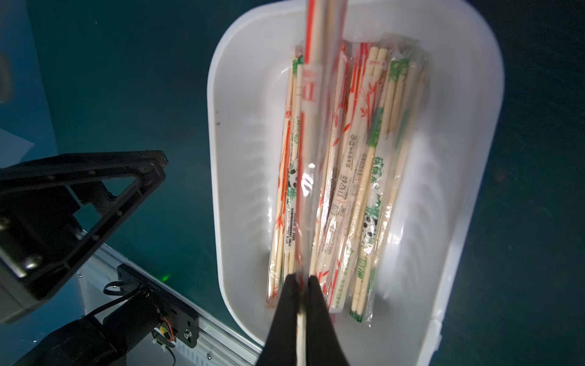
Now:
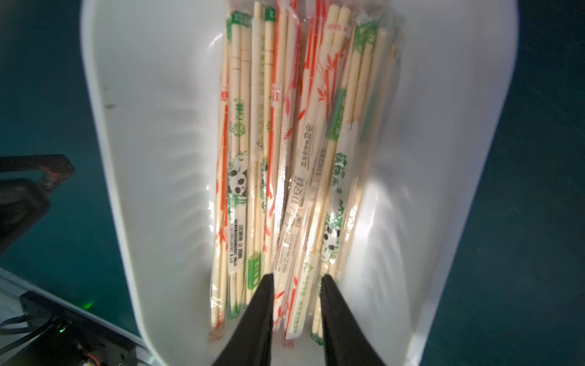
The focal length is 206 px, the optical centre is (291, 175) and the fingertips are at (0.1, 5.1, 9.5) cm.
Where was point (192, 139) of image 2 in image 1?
[259, 146]
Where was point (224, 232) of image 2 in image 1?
[282, 218]
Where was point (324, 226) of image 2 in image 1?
[363, 216]
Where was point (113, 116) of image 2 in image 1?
[219, 131]
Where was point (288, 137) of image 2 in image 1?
[336, 144]
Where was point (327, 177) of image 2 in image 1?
[367, 176]
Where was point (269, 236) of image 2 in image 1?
[318, 223]
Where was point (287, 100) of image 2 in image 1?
[336, 116]
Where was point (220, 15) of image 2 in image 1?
[287, 55]
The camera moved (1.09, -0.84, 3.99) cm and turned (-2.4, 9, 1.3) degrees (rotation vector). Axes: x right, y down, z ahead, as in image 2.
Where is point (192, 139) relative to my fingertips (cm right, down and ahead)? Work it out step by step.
Match in image 1: (259, 146)
Lens distortion: small
Corrected for the turn = (259, 146) rotated by (2.4, -9, -1.3) degrees = (224, 137)
Shift in x = 224 − 192 = 32 px
Pixels from centre = 224 − 291 = -67 px
Depth = (focal length × move right − pixels from centre × move ahead) / shift = (206 × 1.09 − (-67) × 3.99) / 32 = (224.54 − (-267.33)) / 32 = 491.87 / 32 = 15.4 cm
Right of the camera ≈ -7.5 cm
Down from the camera ≈ -2.5 cm
From the fingertips = (right, down, depth) − fingertips = (-7.5, -2.5, 15.4) − (0.1, 5.1, 9.5) = (-7.6, -7.6, 5.9) cm
If I closed now, would that point be between the fingertips? no
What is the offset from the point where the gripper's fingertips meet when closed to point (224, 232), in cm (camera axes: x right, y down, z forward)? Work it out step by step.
Match in image 1: (282, 218)
Lens distortion: small
Corrected for the turn = (282, 218) rotated by (2.4, -9, -1.3) degrees = (250, 210)
Shift in x = 250 − 224 = 26 px
Pixels from centre = 250 − 291 = -41 px
Depth = (focal length × move right − pixels from centre × move ahead) / shift = (206 × 1.09 − (-41) × 3.99) / 26 = (224.54 − (-163.59)) / 26 = 388.13 / 26 = 14.9 cm
Right of the camera ≈ -5.0 cm
Down from the camera ≈ 3.9 cm
From the fingertips = (right, down, depth) − fingertips = (-5.0, 3.9, 14.9) − (0.1, 5.1, 9.5) = (-5.1, -1.2, 5.4) cm
If I closed now, would that point be between the fingertips? no
